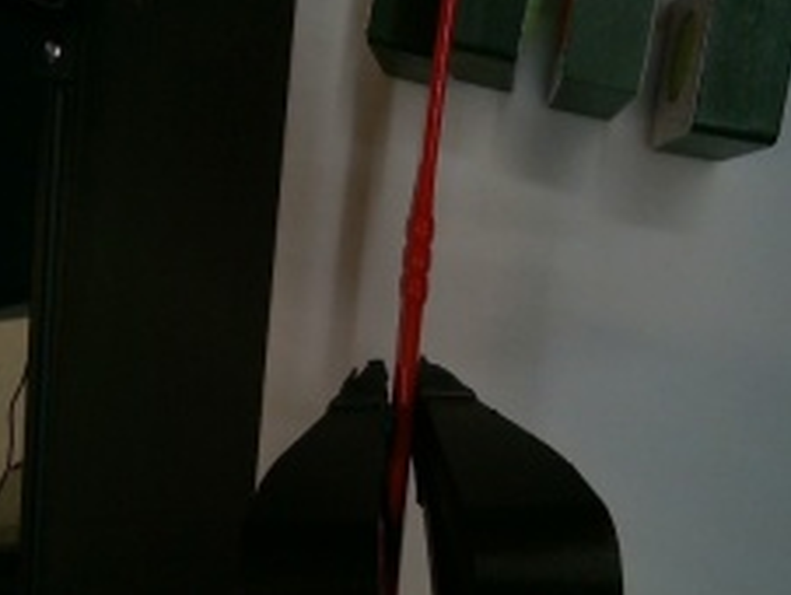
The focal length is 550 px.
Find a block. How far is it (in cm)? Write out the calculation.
Pixel: (621, 50)
Edge pixels: (573, 0), (652, 15)
Apparent size = √((652 - 573)² + (15 - 0)²) = 80 px
Physical size ≈ 1.9 cm
Depth = focal length · physical size / apparent size = 550 · 1.9 / 80 = 13.1 cm
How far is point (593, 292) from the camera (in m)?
0.180
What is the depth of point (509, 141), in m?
0.182
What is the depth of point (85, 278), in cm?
21.9
